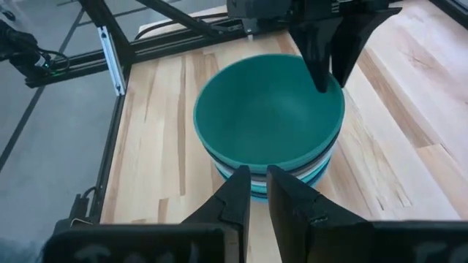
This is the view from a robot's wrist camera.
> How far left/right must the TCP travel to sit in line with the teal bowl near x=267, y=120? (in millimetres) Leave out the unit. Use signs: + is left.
-28
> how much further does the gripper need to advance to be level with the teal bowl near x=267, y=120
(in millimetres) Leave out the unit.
173
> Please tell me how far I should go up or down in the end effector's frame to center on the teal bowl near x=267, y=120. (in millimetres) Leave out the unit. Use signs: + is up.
-30
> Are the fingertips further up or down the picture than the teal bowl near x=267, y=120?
down
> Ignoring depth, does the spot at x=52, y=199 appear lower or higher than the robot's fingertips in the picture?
lower
